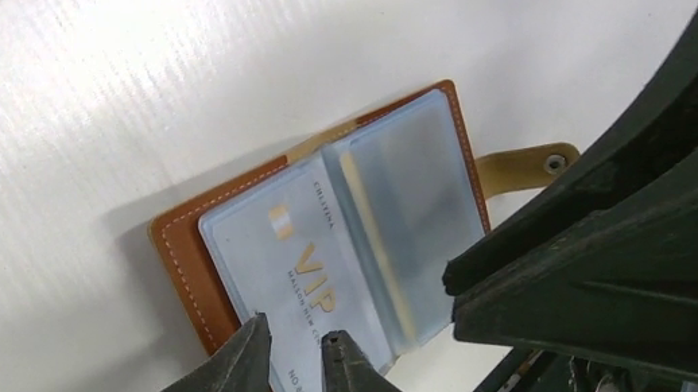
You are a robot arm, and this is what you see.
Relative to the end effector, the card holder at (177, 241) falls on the left.
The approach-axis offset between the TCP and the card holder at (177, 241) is 3.3 cm.
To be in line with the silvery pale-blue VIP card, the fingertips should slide 0.7 cm to the left.
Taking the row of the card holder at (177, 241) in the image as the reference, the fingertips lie below it.
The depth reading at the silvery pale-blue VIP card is 18.0 cm.
